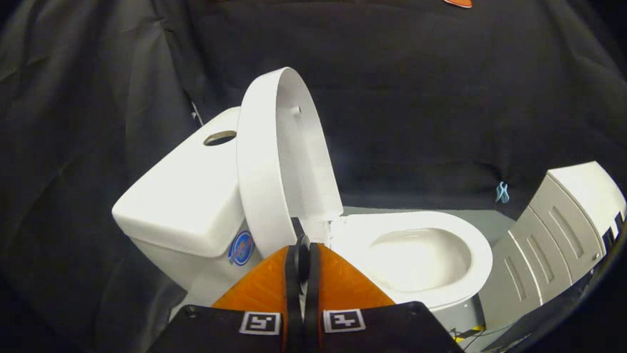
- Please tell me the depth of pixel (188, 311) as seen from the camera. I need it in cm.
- That's 6.5 centimetres.
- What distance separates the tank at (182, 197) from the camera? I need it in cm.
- Around 18.9 centimetres.
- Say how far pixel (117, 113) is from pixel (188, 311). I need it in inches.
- 35.0 inches or so.
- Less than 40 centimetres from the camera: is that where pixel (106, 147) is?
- no
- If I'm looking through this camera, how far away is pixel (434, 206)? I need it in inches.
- Pixel (434, 206) sits about 47.2 inches away.
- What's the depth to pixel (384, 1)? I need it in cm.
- The depth is 57.8 centimetres.
